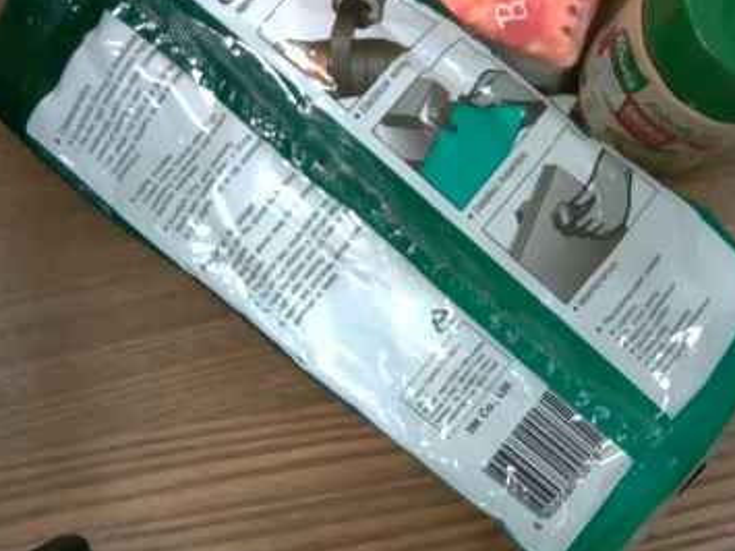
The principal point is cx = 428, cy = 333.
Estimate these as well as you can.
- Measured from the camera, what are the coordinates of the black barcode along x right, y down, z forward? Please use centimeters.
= [4.1, 4.2, 23.1]
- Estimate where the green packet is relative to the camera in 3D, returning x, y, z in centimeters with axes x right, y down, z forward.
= [3.6, -0.7, 22.4]
